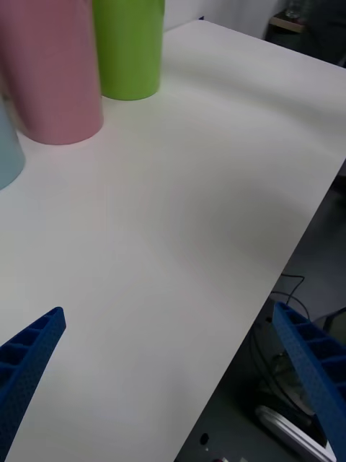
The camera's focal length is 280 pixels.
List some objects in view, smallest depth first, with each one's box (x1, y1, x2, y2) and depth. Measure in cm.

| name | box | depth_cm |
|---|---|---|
| pink cup | [0, 0, 103, 144] | 37.3 |
| green cup | [93, 0, 164, 100] | 48.9 |
| black cable | [250, 326, 311, 418] | 79.7 |

